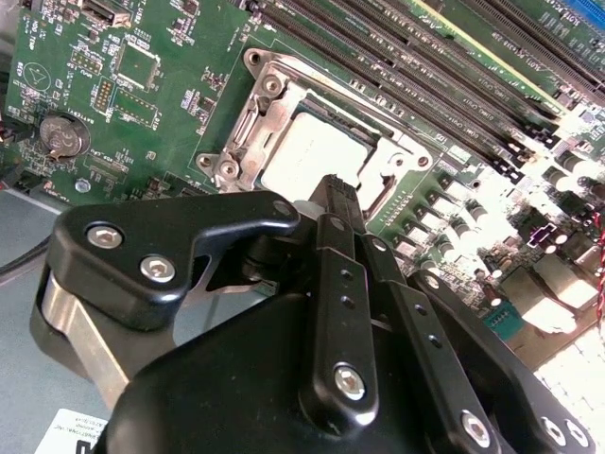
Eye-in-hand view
Query: Camera distance of the spot at pixel (561,287)? (Unit: inches)
Result: 7.6 inches.
Query: Give the depth of the spot at pixel (593,188) relative to the camera. (Unit: inches)
Result: 7.5 inches.
Query: Checking: how far is the spot at pixel (317,114) from the spot at pixel (470,153)? (Unit: inches)
Result: 3.1 inches.
Query: How far does the spot at pixel (597,300) lie from the point of view of this shot? (Unit: inches)
Result: 7.6 inches.
Query: Could you tell me how far apart the spot at pixel (25,117) and the spot at pixel (561,287) really are? (Unit: inches)
Result: 11.2 inches.
Query: What's the distance to the spot at pixel (596,266) from the camera position? (Unit: inches)
Result: 7.7 inches.
Query: Work out how far the spot at pixel (470,153) is from the camera's viewpoint. (Unit: inches)
Result: 7.2 inches.
